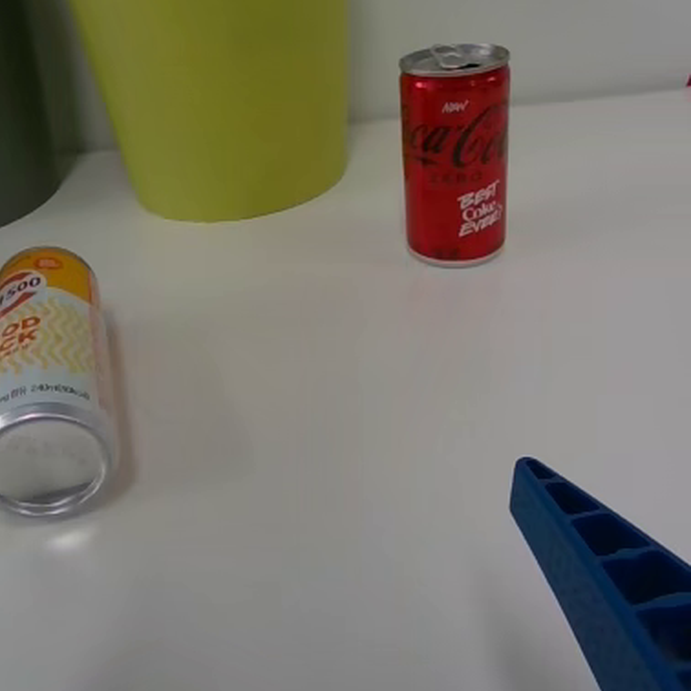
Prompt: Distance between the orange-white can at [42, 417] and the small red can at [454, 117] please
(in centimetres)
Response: roughly 22.7 centimetres

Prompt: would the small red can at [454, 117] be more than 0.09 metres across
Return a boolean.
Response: false

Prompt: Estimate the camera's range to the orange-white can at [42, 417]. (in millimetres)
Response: roughly 239 millimetres

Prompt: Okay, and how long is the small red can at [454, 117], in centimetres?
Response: roughly 11.2 centimetres

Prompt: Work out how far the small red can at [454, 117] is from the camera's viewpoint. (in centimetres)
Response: roughly 33.5 centimetres

